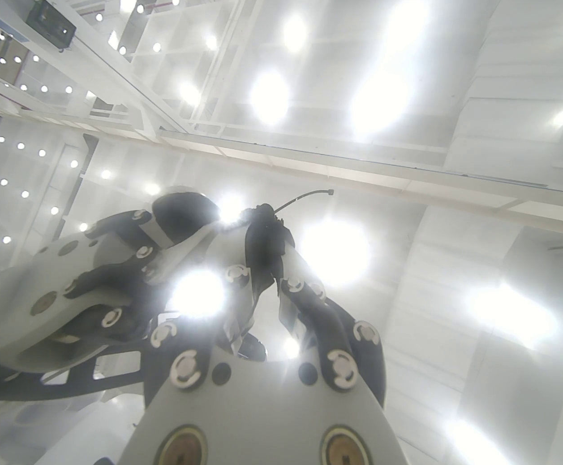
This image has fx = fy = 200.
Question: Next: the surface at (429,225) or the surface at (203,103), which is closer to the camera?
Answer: The closer one is the surface at (429,225).

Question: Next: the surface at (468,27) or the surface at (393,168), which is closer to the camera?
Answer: The closer one is the surface at (393,168).

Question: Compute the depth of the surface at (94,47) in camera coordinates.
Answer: Its depth is about 505 centimeters.

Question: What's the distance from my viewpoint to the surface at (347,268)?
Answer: Somewhere near 603 centimeters.

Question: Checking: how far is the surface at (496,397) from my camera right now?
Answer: Close to 479 centimeters.

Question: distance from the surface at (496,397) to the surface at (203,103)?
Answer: The distance is about 1229 centimeters.

